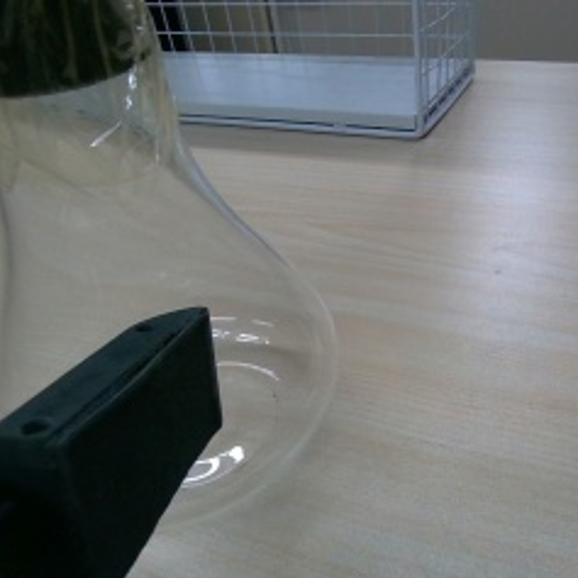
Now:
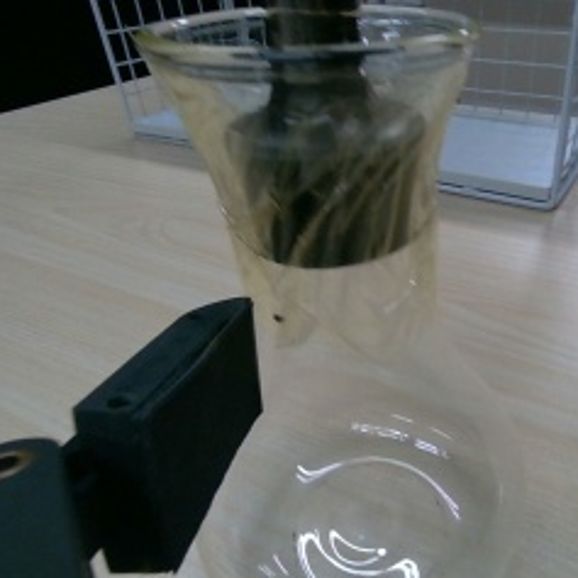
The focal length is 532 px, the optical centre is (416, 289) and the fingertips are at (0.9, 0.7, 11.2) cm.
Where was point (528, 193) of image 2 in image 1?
[393, 124]
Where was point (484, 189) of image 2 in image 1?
[350, 123]
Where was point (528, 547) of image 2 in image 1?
[357, 422]
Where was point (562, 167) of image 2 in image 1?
[428, 96]
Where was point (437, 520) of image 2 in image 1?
[270, 409]
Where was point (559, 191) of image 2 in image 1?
[428, 120]
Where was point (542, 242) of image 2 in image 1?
[409, 167]
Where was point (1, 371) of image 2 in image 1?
out of view
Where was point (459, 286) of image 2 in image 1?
[319, 211]
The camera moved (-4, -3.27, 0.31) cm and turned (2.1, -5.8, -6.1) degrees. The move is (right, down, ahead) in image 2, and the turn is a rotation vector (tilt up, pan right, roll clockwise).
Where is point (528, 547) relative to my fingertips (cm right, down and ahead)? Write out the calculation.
Match in image 1: (357, 422)
Lens distortion: small
With the camera's turn undone = (357, 422) rotated by (-2.1, 5.8, 6.1) degrees = (396, 438)
Parallax in x = 396 - 528 = -132 px
Pixels from centre = 396 - 416 = -20 px
Depth = (focal length * move right - pixels from centre * move ahead) / parallax = (532 * (-4) - (-20) * 0.31) / (-132) = (-2128 - (-6.2)) / (-132) = -2121.8 / (-132) = 16.1 cm
Right of the camera = (x - centre x) * depth / focal length = (528 - 416) * 16.1 / 532 = 3.4 cm
Down from the camera = (y - centre y) * depth / focal length = (547 - 289) * 16.1 / 532 = 7.8 cm
From the fingertips = (right, down, depth) - fingertips = (3.4, 7.8, 16.1) - (0.9, 0.7, 11.2) = (2.5, 7.1, 4.9) cm
Between the fingers? no
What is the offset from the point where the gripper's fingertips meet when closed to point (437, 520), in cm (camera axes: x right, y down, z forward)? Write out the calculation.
Match in image 1: (270, 409)
Lens distortion: small
With the camera's turn undone = (270, 409) rotated by (-2.1, 5.8, 6.1) degrees = (313, 413)
Parallax in x = 313 - 437 = -124 px
Pixels from centre = 313 - 416 = -103 px
Depth = (focal length * move right - pixels from centre * move ahead) / parallax = (532 * (-4) - (-103) * 0.31) / (-124) = (-2128 - (-31.93)) / (-124) = -2096.07 / (-124) = 16.9 cm
Right of the camera = (x - centre x) * depth / focal length = (437 - 416) * 16.9 / 532 = 0.7 cm
Down from the camera = (y - centre y) * depth / focal length = (520 - 289) * 16.9 / 532 = 7.3 cm
From the fingertips = (right, down, depth) - fingertips = (0.7, 7.3, 16.9) - (0.9, 0.7, 11.2) = (-0.2, 6.6, 5.7) cm
Between the fingers? no
